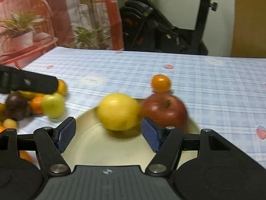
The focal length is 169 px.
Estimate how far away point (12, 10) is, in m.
0.75
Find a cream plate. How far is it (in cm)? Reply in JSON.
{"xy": [100, 146], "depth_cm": 21.6}
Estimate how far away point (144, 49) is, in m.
1.28
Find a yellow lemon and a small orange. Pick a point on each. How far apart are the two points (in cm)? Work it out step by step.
Yellow lemon: pixel (118, 115), depth ≈ 21.9 cm
Small orange: pixel (161, 83), depth ≈ 29.6 cm
Gap in the image plane ≈ 9.2 cm
Depth gap = 29.6 − 21.9 = 7.7 cm
Distance = √(gap in the image plane² + depth gap²) = √(9.2² + 7.7²) = 12.0 cm
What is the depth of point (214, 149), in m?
0.07
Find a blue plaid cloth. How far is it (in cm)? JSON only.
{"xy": [221, 87], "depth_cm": 28.9}
